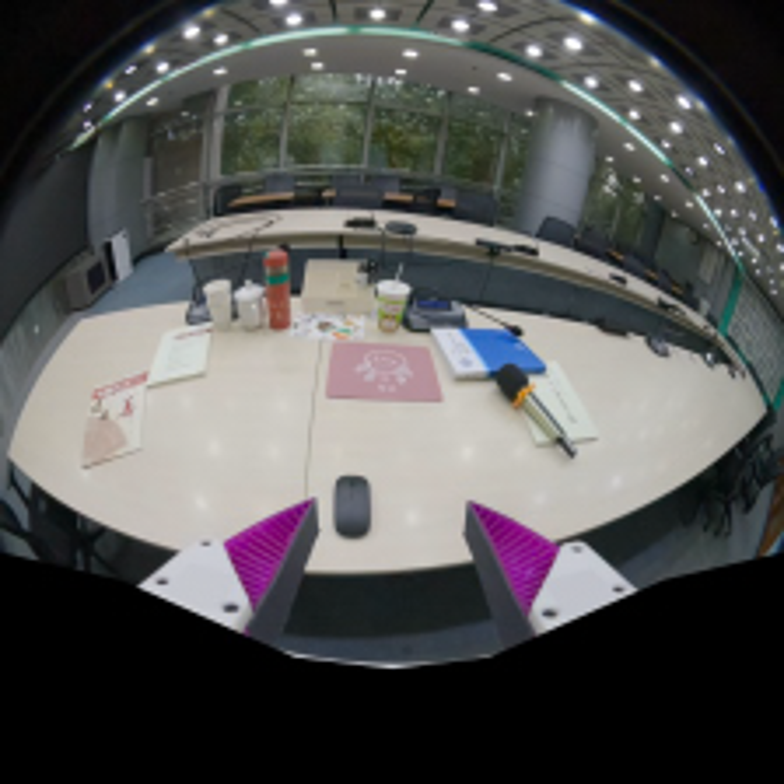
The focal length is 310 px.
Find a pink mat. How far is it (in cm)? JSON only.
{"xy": [386, 369], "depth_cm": 74.1}
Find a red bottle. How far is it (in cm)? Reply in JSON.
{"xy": [278, 292], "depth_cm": 74.8}
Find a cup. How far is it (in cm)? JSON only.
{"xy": [393, 309], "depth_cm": 80.0}
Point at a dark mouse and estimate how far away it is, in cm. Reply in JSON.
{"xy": [351, 505], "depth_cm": 44.4}
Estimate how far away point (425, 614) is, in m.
1.12
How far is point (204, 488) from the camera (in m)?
0.45
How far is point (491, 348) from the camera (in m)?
0.83
